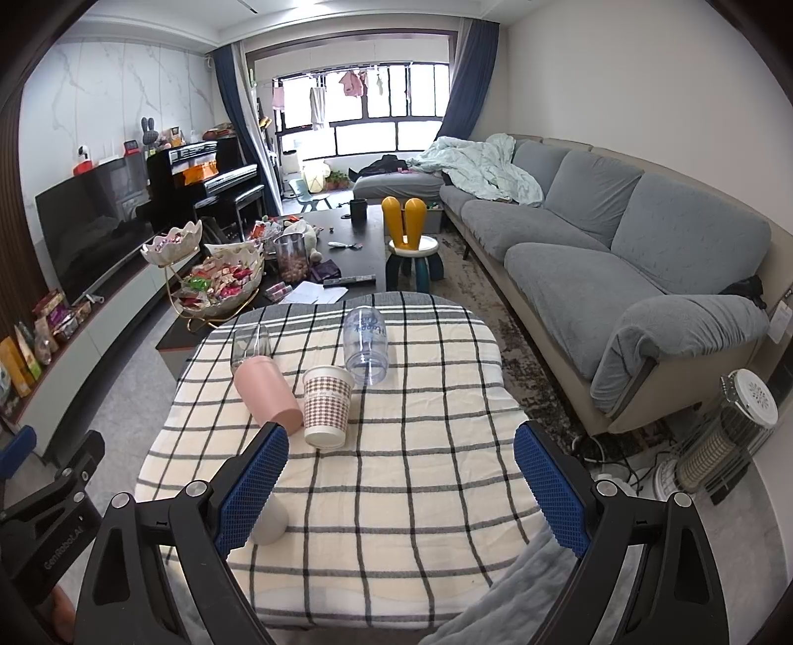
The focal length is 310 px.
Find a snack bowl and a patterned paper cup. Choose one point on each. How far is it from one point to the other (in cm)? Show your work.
Snack bowl: pixel (172, 251), depth: about 58.3 cm
Patterned paper cup: pixel (328, 384), depth: about 37.9 cm
Offset across the image: about 55.6 cm
Depth offset = 58.3 - 37.9 = 20.4 cm
Total distance = sqrt(offset across the image^2 + depth offset^2) = sqrt(55.6^2 + 20.4^2) = 59.2 cm
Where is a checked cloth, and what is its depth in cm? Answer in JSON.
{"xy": [406, 522], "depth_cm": 29.5}
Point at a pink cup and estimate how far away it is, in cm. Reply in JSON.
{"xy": [262, 388], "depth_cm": 37.5}
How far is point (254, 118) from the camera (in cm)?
244.7
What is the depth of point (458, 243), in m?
2.170
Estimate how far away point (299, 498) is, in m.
0.315
